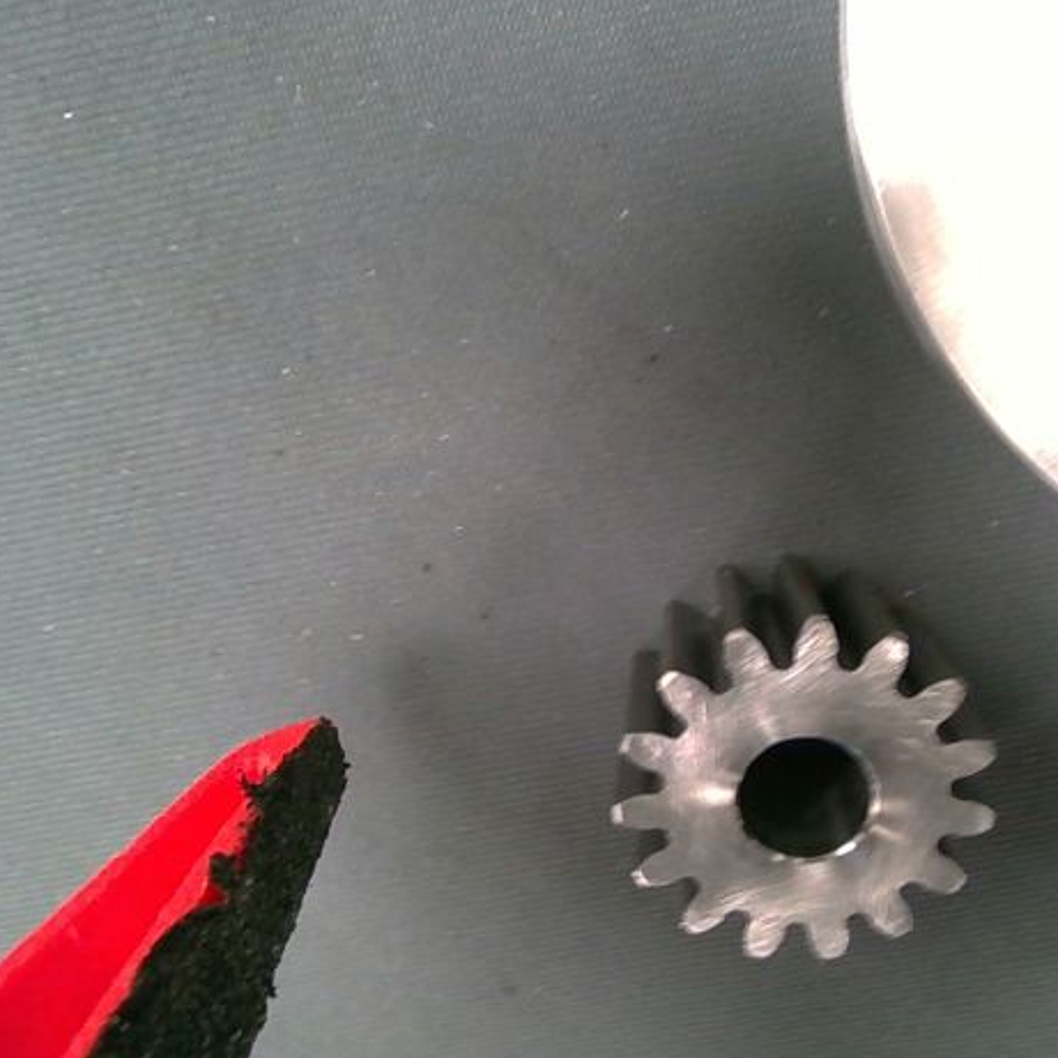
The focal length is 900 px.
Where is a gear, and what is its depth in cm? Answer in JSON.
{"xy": [806, 803], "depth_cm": 9.9}
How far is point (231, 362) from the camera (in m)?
0.104
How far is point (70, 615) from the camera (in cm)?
11.3
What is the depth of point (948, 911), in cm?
12.3
